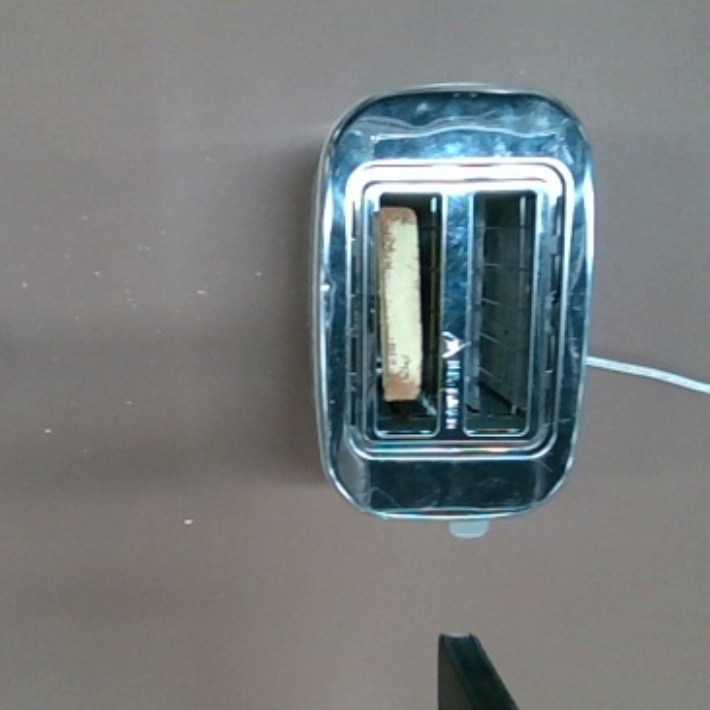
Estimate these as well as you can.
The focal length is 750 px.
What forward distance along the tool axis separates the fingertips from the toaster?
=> Approx. 27.0 centimeters.
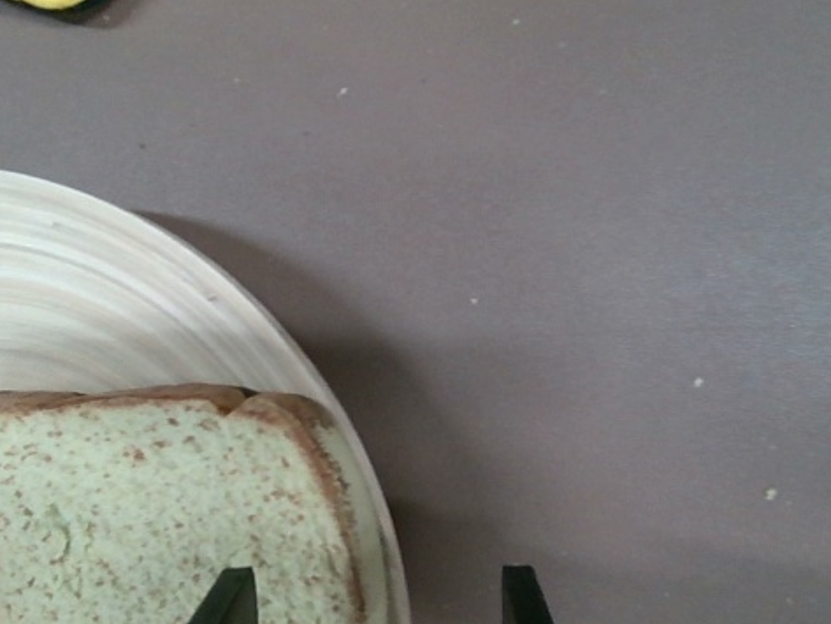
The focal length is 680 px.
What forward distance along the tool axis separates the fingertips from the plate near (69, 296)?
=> Approx. 6.7 centimeters.
